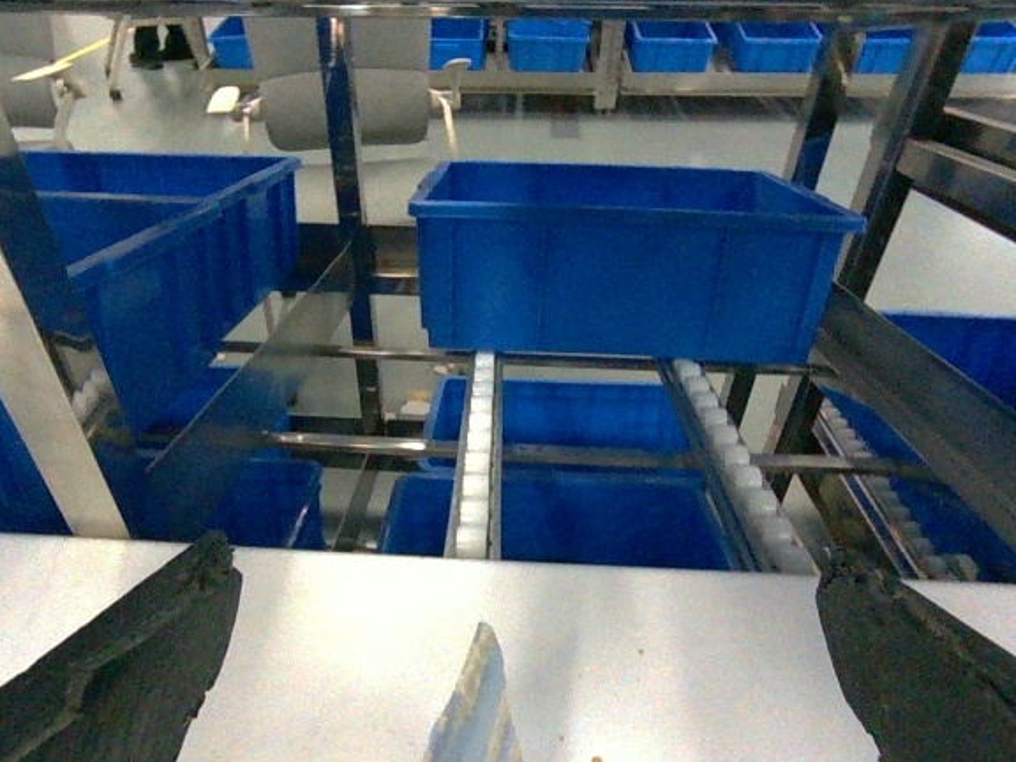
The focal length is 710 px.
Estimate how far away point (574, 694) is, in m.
0.346
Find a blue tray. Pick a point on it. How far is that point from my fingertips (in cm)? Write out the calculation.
Where the fingertips would meet: at (529, 554), depth ≈ 10.1 cm
Blue tray: at (701, 263), depth ≈ 74.8 cm
Ahead = object depth − fingertip depth = 74.8 − 10.1 = 64.7 cm
Right of the fingertips ≈ 24.0 cm
Down from the fingertips ≈ -16.2 cm
Total distance = √(ahead² + right² + down²) = √(64.7² + 24.0² + (-16.2)²) = 70.9 cm
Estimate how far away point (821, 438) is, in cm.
120.3
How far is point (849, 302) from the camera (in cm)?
84.4
